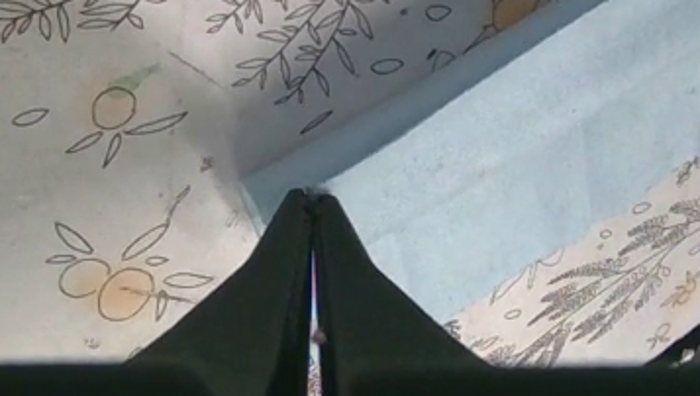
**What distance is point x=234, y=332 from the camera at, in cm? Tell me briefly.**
8.8 centimeters.

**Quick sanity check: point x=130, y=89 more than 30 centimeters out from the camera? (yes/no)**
No

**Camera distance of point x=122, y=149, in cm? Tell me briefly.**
Roughly 15.6 centimeters.

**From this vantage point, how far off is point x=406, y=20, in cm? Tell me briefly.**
Roughly 17.2 centimeters.

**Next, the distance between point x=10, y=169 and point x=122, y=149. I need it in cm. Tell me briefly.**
Around 2.0 centimeters, point to point.

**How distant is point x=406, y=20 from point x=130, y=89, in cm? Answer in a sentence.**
My estimate is 5.8 centimeters.

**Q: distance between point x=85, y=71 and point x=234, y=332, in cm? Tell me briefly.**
roughly 7.6 centimeters

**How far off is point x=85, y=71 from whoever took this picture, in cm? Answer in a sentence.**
It's roughly 14.5 centimeters from the lens.

